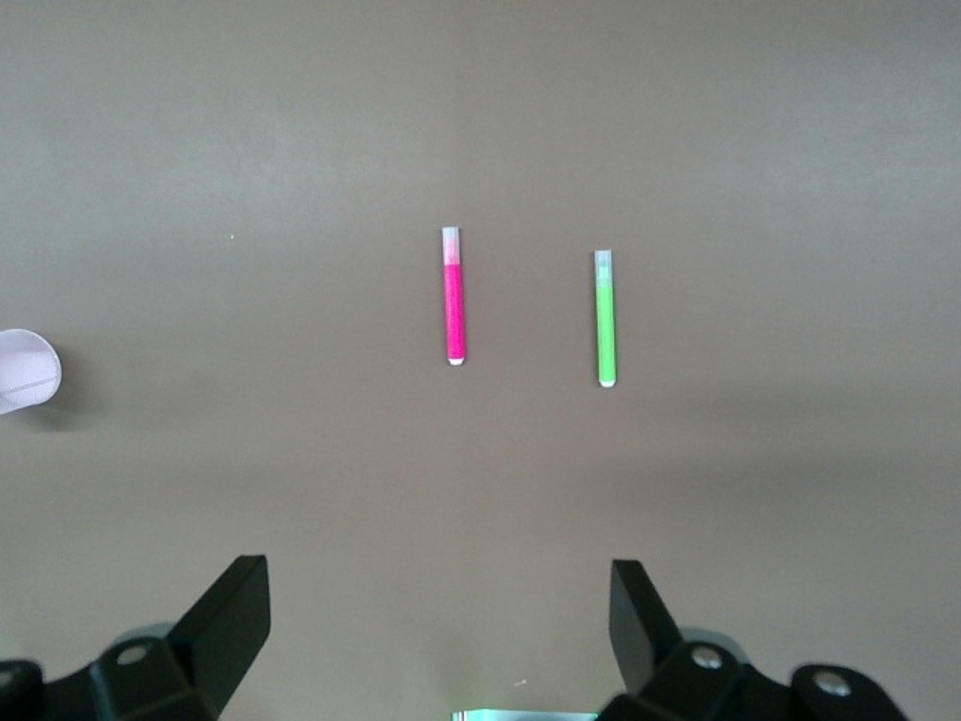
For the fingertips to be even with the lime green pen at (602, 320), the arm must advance 16 inches.
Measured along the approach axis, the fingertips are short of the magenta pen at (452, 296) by 17 inches.
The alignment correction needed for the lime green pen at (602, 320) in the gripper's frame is 5 inches to the right and 2 inches up.
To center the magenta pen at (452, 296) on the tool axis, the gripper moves 1 inch to the left and 3 inches up.
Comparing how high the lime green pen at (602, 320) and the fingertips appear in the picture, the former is higher.
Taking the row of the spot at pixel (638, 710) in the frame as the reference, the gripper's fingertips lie above it.
